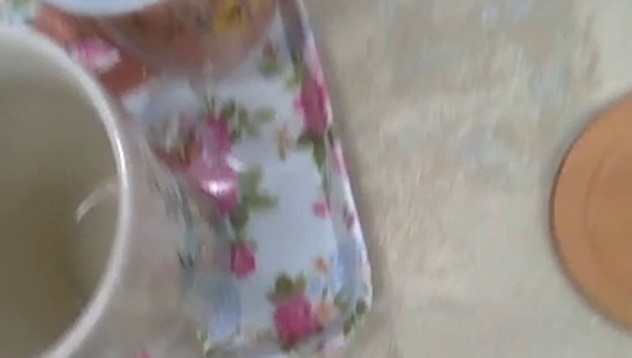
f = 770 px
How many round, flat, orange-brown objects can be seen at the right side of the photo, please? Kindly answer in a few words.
Just one.

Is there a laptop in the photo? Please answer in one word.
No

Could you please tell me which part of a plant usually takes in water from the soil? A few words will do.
The roots.

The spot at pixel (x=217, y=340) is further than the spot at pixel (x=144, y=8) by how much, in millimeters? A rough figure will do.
85 millimetres

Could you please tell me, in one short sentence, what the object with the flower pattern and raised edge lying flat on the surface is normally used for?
It is normally used for carrying or serving food and drinks.

